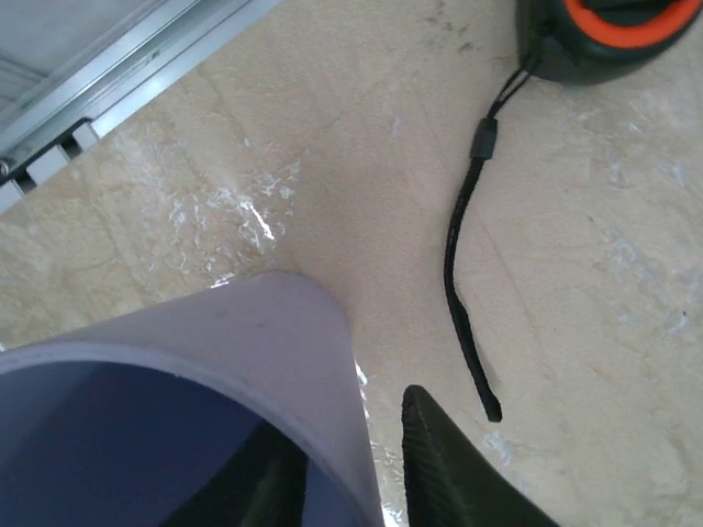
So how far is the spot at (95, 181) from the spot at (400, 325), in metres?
roughly 0.15 metres
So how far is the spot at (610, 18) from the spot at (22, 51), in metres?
roughly 0.24 metres
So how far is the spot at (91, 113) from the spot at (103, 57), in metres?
roughly 0.03 metres
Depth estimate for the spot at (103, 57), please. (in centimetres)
roughly 20 centimetres
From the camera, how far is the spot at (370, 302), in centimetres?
roughly 19 centimetres
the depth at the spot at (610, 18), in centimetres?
roughly 14 centimetres
